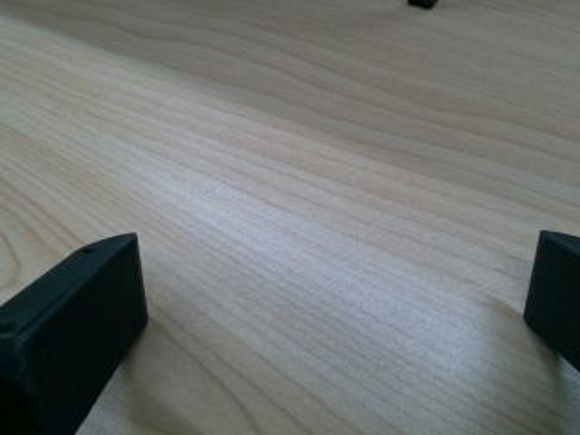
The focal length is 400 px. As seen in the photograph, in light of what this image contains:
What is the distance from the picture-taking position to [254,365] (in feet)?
0.385

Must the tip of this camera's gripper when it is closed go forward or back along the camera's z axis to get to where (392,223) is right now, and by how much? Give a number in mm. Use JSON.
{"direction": "forward", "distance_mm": 37}

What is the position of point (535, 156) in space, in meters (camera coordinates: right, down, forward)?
(0.108, -0.027, 0.171)

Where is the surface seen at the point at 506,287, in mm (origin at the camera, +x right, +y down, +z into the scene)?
(74, 24, 133)

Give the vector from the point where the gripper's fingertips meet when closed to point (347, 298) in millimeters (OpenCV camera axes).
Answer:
(8, 20, 19)

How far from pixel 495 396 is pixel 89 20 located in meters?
0.283

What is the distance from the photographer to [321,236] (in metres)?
0.145

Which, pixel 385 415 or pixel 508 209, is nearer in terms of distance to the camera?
pixel 385 415

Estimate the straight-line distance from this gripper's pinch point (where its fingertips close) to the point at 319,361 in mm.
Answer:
37

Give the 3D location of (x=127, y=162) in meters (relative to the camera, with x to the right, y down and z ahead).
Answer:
(-0.069, -0.024, 0.168)

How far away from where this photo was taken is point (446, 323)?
0.412 ft

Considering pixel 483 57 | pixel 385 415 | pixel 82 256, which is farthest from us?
pixel 483 57

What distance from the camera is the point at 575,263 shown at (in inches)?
3.11

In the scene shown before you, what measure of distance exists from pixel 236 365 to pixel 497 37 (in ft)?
0.773

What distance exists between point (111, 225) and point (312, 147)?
3.46 inches

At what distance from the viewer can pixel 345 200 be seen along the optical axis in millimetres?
156

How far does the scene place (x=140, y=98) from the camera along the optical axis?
0.195 m

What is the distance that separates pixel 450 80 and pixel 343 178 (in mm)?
94

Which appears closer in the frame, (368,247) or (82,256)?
(82,256)

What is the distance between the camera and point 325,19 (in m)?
0.245

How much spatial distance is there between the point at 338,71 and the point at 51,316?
0.186m

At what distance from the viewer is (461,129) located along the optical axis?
0.182m

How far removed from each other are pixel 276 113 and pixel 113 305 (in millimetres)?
133

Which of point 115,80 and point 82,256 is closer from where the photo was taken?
point 82,256

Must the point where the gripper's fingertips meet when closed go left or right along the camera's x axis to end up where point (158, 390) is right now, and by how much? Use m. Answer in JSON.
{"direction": "left", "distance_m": 0.041}

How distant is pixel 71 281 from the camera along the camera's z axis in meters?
0.067

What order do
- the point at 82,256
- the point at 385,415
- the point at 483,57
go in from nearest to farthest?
1. the point at 82,256
2. the point at 385,415
3. the point at 483,57
